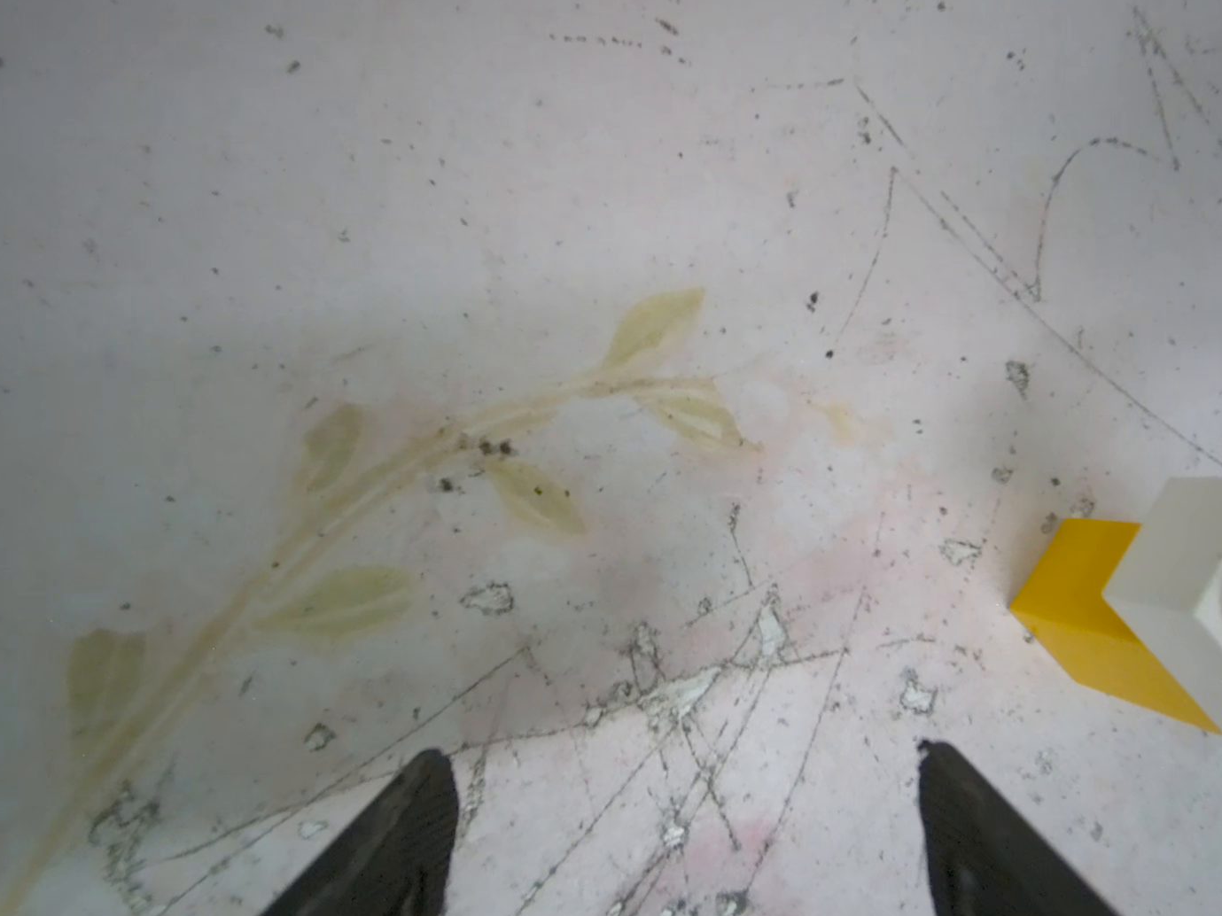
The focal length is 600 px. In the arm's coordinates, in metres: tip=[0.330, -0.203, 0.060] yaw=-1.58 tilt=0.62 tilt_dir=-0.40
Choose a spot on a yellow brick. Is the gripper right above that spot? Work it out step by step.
Yellow brick: pixel (1079, 638)
Going straight down, the gripper lands at: (637, 698)
Offset right in the image ≈ 0.109 m
Offset up in the image ≈ 0.010 m
Image right, in the arm's axes = (cos(yaw), sin(yaw)) = (cos(-1.58), sin(-1.58)) = (-0.009, -1.000)
Image up, in the arm's axes = (-sin(yaw), cos(yaw)) = (1.000, -0.009)
Move = offset right * image right + offset up * image up = 0.109 * (-0.009, -1.000) + 0.010 * (1.000, -0.009) = (0.009, -0.109) m
Goal = tip + move = (0.330, -0.203) + (0.009, -0.109) = (0.339, -0.312) m
Length of the move = sqrt(0.009^2 + (-0.109)^2) = 0.109 m
Lined up (within 0.02 m)? 0.109 >= 0.02, so no
